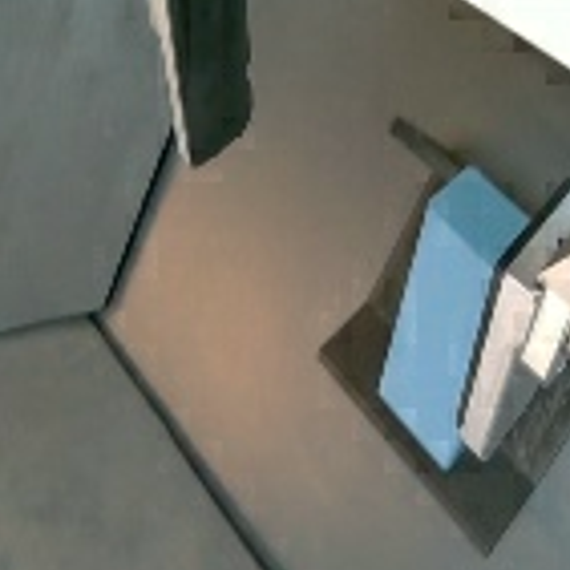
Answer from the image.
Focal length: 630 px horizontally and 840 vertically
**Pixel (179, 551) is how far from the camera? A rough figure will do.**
41 cm.

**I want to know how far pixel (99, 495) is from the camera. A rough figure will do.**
42 cm.

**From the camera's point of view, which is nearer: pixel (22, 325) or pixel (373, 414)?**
Pixel (373, 414).

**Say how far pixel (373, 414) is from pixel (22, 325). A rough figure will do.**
29 cm.

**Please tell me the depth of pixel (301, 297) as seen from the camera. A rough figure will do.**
40 cm.

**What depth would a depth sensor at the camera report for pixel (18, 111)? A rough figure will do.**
43 cm.

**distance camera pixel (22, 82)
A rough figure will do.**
43 cm.

